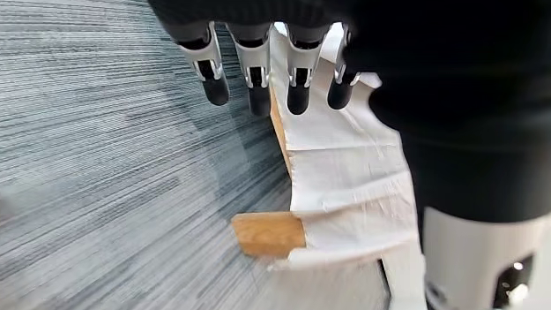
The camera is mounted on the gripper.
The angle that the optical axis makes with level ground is 35 deg.
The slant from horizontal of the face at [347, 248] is 77 deg.
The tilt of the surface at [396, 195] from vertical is 11 deg.
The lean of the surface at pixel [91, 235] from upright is 90 deg.
